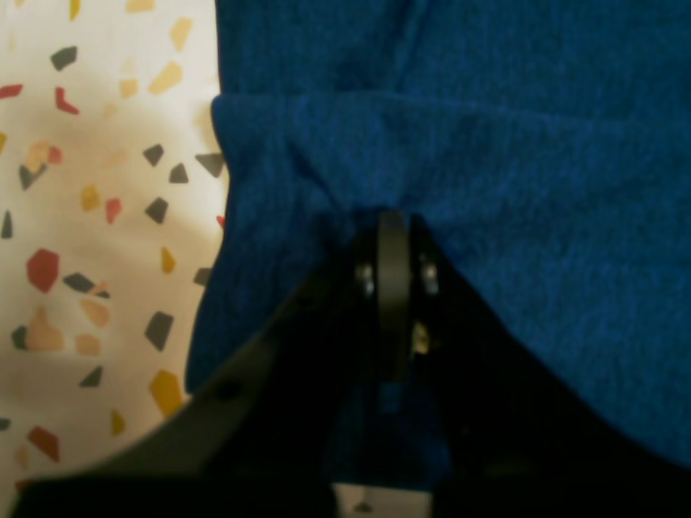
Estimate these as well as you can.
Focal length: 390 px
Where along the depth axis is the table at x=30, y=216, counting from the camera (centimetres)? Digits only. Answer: 14.9
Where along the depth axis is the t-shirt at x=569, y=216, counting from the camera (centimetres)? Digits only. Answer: 10.8
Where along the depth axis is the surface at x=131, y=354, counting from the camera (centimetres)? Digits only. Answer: 13.9
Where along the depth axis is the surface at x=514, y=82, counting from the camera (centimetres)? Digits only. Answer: 11.1
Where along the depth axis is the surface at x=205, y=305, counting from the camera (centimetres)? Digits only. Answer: 13.2
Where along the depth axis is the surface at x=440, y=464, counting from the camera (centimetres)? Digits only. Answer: 10.5
